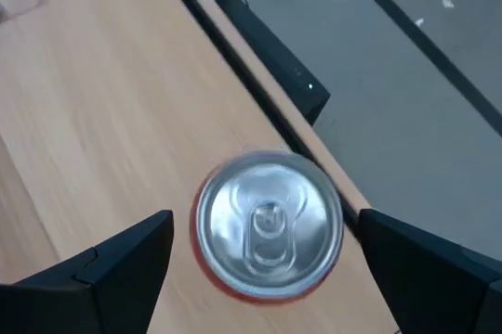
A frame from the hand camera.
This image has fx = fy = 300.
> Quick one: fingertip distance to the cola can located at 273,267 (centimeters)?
2 centimeters, roughly.
